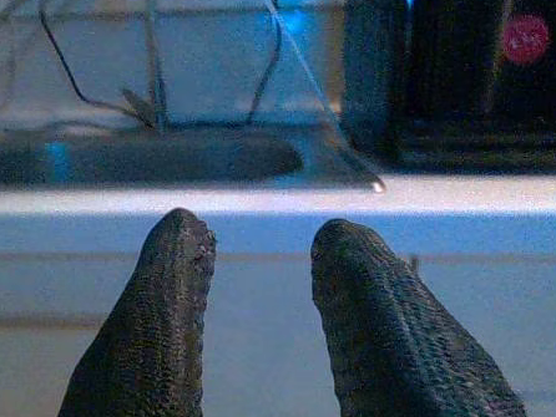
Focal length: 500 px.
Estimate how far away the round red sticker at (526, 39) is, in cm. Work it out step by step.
Actual size: about 4.5 cm
Edge pixels: (526, 15), (526, 64)
Apparent size = 64 - 15 = 49 px
Depth = focal length * actual size / apparent size = 500 * 4.5 / 49 = 45.9 cm
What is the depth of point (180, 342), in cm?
6.8
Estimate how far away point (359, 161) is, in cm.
53.5
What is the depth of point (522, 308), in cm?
37.6
